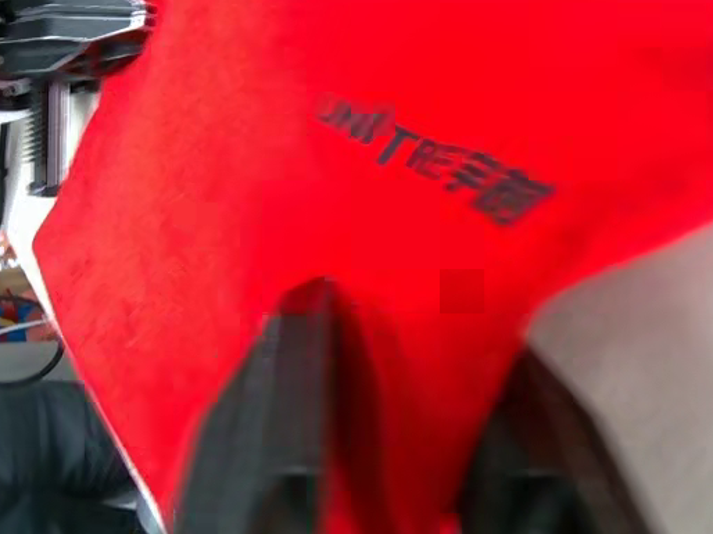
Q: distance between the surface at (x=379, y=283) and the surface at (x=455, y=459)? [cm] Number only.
2.9
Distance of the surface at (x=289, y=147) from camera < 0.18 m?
yes
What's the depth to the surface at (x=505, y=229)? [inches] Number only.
3.0
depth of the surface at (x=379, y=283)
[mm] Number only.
86
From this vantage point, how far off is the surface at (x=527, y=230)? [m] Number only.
0.075
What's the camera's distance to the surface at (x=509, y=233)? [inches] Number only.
3.0
